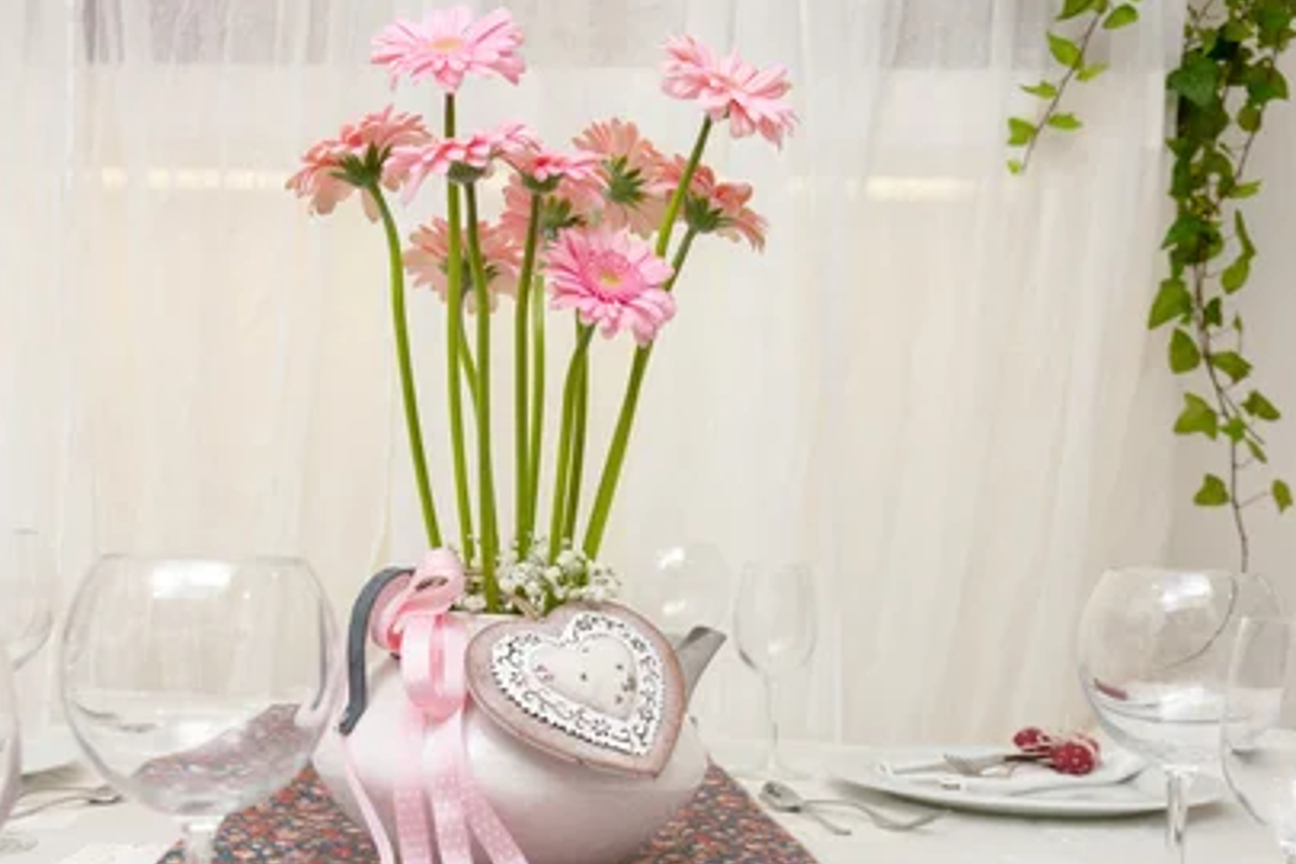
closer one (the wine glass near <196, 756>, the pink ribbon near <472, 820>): wine glass
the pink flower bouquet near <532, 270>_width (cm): 29.7
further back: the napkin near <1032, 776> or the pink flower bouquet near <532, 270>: napkin
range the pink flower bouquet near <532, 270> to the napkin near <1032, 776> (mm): 481
